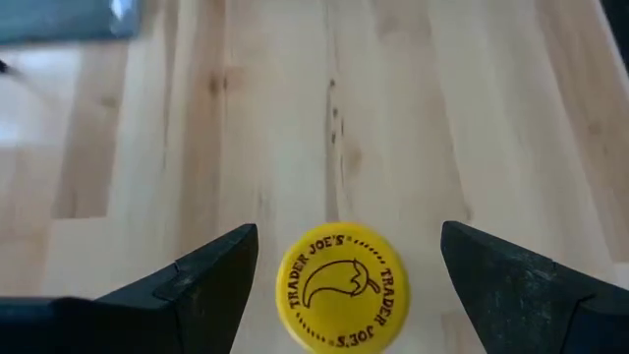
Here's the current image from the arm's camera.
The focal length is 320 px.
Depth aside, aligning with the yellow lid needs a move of 0.001m left and 0.021m down.
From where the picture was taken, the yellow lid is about 0.114m away.
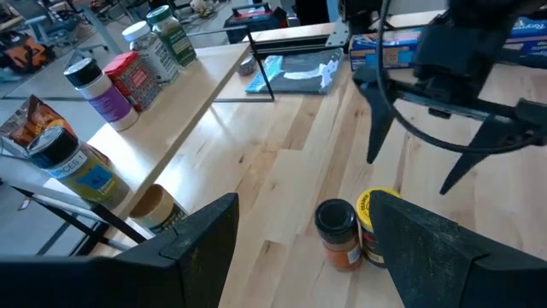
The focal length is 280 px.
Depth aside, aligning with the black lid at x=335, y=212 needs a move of 0.054m right and 0.103m down.
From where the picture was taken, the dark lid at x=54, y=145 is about 0.270m away.
